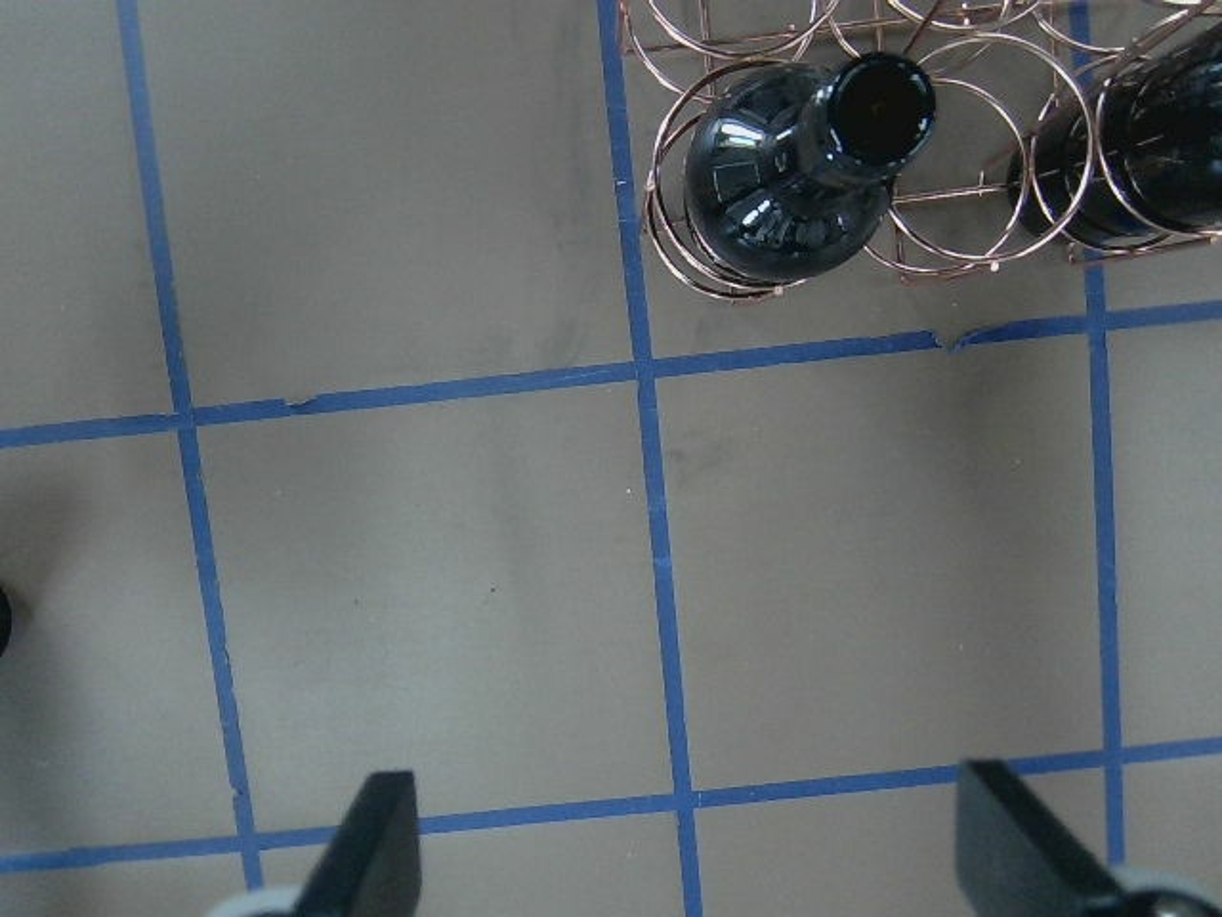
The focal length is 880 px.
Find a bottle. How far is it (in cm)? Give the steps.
Location: (778, 132)
Opposite edges: (713, 103), (888, 204)
Size in the image = √((888 − 713)² + (204 − 103)²) = 202 px
Real size ≈ 6.8 cm
Depth = focal length × real size ÷ size in the image = 880 × 6.8 ÷ 202 = 29.6 cm
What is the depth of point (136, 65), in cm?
44.6
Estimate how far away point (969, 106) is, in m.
0.446
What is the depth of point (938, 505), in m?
0.470
